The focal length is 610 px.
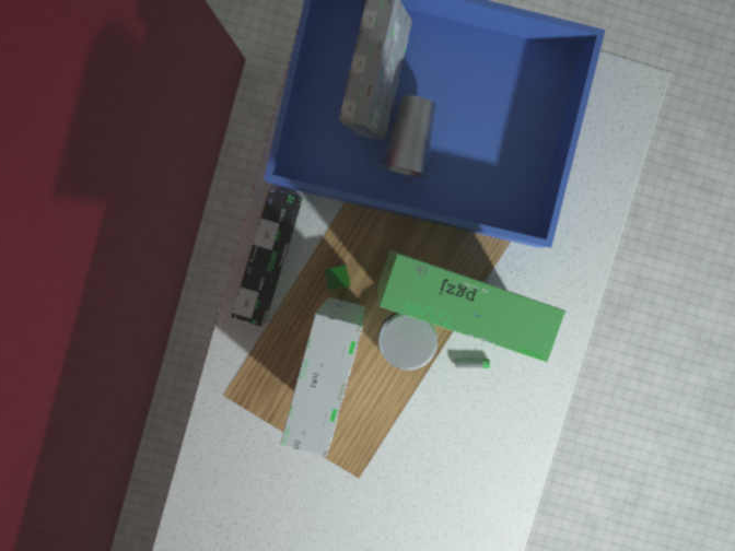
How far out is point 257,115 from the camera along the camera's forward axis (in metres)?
1.62

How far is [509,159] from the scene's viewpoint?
2.896 feet

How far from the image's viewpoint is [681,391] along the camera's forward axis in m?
1.65

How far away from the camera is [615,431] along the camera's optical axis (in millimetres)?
1659

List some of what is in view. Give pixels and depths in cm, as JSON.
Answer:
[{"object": "box", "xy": [468, 306], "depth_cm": 62.2}, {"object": "can", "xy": [407, 341], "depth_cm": 86.6}]

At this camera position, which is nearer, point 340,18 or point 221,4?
point 340,18

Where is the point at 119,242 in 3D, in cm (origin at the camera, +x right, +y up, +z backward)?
(-46.7, 6.3, -115.7)

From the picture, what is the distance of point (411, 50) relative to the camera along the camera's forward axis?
87.6 cm

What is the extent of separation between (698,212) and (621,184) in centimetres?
90.8

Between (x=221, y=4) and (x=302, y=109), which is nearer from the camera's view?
(x=302, y=109)

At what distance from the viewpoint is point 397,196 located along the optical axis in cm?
88.7

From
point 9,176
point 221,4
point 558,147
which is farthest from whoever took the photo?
point 221,4

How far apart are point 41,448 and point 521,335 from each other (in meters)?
0.90

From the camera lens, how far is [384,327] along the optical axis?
0.87m

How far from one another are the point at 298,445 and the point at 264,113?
113.7cm

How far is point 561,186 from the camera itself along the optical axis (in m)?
0.81

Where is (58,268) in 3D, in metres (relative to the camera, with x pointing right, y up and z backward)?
(-0.481, 0.011, -0.958)

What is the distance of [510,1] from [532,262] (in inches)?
39.82
